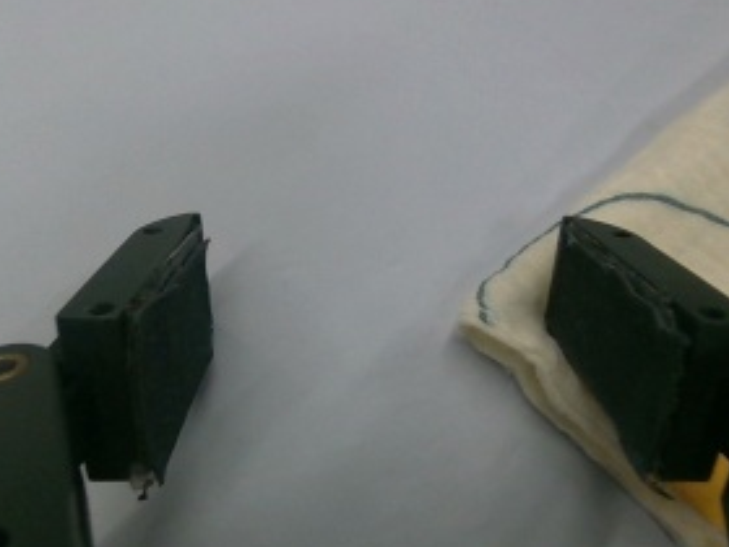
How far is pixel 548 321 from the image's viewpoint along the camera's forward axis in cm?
9.5

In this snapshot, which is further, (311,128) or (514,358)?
(311,128)

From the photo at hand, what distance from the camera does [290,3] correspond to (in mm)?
147

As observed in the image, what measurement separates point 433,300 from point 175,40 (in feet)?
0.30

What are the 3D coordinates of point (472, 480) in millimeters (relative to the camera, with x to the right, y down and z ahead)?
(18, 35, 96)

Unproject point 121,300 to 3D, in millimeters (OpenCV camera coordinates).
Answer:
(-29, 3, 67)

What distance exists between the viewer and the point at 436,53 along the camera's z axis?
5.59 inches

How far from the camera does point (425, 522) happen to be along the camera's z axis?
9.3 centimetres

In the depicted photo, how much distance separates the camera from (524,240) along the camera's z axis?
119 mm

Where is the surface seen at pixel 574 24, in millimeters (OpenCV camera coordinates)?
(55, -65, 149)

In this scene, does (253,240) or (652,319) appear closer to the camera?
(652,319)

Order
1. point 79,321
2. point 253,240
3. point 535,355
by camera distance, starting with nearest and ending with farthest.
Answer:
point 79,321 → point 535,355 → point 253,240

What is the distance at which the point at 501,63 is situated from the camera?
5.57 inches

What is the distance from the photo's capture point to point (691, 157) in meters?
0.11

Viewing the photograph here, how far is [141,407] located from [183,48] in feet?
0.34

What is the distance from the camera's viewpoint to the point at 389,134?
129 mm

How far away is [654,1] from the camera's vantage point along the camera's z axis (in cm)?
15.5

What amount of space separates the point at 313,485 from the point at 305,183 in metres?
0.06

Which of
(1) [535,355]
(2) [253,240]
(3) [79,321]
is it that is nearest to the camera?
(3) [79,321]

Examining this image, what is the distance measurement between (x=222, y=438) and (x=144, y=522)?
0.69 inches

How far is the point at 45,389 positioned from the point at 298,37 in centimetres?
11.1

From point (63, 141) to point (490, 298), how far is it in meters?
0.10
